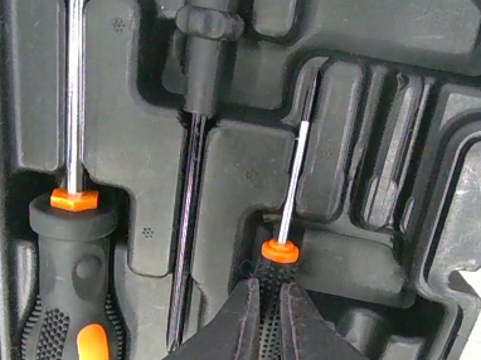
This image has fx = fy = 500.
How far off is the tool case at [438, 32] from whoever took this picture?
About 133 millimetres from the camera.
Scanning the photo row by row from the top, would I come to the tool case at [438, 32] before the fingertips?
Yes.
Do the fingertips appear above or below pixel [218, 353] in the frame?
The fingertips appear above pixel [218, 353] in the frame.
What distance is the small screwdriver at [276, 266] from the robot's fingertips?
Roughly 11 millimetres.
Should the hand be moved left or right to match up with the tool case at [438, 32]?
Right, as far as I can tell.
